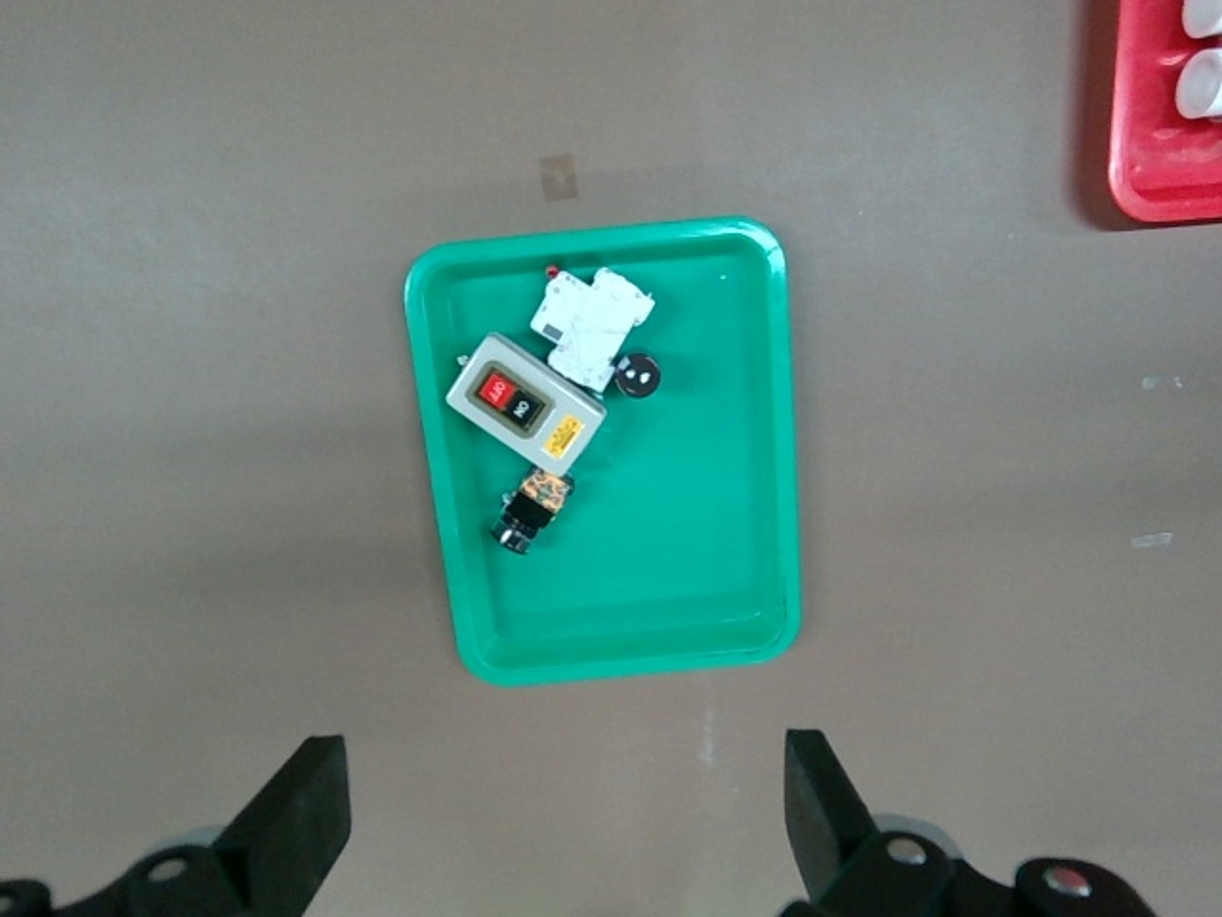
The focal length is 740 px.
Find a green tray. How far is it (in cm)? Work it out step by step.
Position in the image: (728, 537)
Edge pixels: (590, 230), (631, 673)
Size in the image = sqrt((631 - 590)**2 + (673 - 230)**2) = 445 px
Actual size ~ 33.4 cm
Distance = focal length * actual size / size in the image = 740 * 33.4 / 445 = 55.5 cm
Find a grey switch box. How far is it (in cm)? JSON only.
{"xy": [526, 400], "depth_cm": 49.9}
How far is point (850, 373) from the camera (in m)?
0.552
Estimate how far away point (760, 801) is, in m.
0.635
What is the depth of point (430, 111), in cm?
50.5
